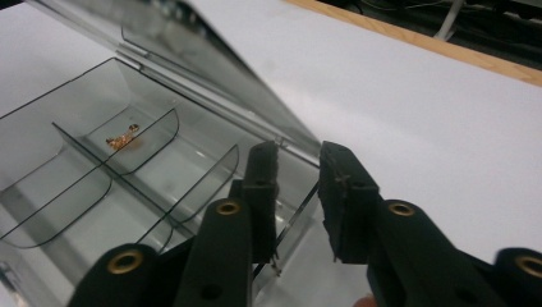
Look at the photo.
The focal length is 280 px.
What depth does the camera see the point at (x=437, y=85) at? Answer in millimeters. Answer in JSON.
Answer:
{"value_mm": 257}
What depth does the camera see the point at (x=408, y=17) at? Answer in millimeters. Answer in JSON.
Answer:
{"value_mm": 1643}
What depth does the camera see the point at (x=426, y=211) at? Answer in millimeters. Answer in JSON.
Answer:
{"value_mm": 178}
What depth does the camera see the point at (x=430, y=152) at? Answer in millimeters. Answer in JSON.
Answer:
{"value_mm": 208}
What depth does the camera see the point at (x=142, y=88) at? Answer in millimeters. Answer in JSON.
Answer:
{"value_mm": 211}
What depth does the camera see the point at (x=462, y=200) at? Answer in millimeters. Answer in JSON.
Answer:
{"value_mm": 184}
